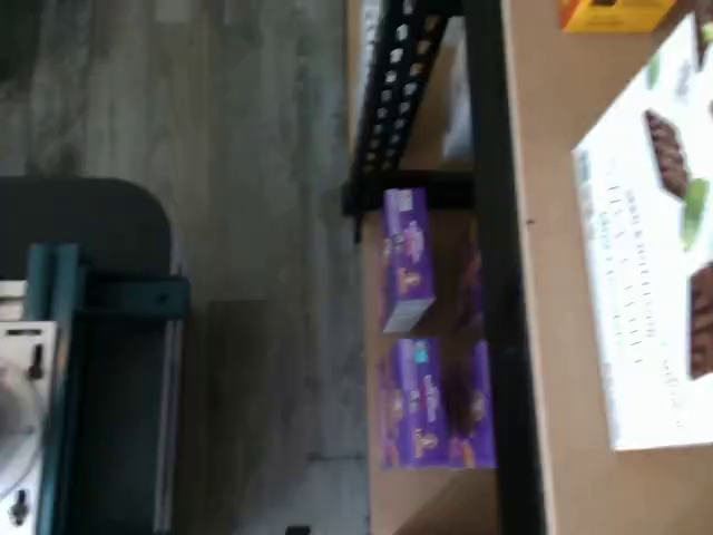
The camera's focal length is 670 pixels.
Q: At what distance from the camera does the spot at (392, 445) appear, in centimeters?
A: 81.8
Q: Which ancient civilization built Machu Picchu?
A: The Inca
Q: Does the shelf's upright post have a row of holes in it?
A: Yes, it does.
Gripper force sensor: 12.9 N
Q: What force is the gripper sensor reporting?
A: 12.9 N
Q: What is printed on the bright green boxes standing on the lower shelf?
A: Those boxes are purple, not green.
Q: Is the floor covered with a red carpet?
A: No, the floor is greyish with a wood-plank look.
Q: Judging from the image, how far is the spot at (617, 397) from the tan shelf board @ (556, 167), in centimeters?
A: 11.3
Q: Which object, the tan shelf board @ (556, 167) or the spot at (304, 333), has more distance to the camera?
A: spot at (304, 333)
